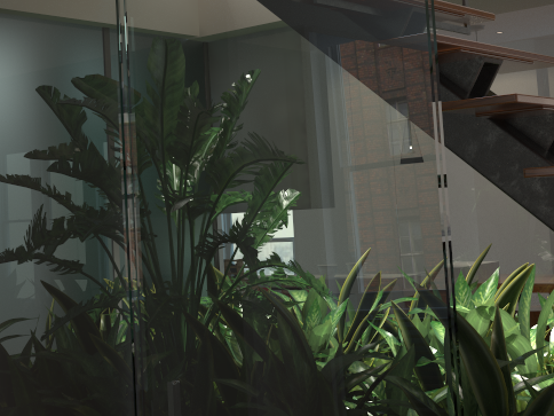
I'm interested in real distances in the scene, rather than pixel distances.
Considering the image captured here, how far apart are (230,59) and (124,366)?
2.82 feet

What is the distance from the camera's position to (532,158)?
249cm

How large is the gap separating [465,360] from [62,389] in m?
1.09

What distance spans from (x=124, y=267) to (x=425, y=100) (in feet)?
3.21

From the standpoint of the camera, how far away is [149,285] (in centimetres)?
261

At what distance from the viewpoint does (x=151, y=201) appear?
2593mm

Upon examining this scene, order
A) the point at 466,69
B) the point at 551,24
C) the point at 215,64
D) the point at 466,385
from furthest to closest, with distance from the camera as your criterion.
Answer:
1. the point at 551,24
2. the point at 466,385
3. the point at 466,69
4. the point at 215,64

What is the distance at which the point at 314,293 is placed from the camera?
229 cm

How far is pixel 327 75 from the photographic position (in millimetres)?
2244

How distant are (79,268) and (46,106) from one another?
473 mm

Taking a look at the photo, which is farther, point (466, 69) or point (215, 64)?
point (466, 69)

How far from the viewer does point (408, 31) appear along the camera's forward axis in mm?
2117

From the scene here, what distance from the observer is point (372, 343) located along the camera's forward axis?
2201 mm

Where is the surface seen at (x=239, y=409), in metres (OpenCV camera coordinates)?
(-0.09, 0.47, 2.43)

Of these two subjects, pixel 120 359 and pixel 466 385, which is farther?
pixel 466 385

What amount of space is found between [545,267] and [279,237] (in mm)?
2528

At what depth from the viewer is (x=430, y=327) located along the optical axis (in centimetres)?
211

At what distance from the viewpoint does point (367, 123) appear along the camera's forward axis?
218cm

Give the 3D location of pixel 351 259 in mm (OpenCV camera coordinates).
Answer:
(161, 110, 2223)

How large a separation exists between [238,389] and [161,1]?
0.98 metres

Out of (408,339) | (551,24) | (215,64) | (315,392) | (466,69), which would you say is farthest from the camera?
(551,24)

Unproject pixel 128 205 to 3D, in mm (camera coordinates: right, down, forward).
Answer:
(-388, -6, 2646)

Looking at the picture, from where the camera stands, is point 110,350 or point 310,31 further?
point 110,350
